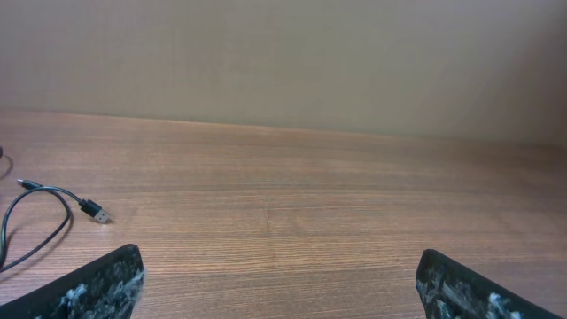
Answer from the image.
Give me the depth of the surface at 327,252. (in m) 0.340 m from the camera.
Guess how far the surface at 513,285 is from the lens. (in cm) It's about 33.8 cm away.
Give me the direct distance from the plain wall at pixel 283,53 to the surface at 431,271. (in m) That's roughly 0.543 m.
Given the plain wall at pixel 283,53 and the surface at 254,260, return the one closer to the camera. Should be the surface at 254,260.
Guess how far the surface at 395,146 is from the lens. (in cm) 64.5 cm, roughly.
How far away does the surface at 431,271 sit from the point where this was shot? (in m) 0.088 m, roughly.
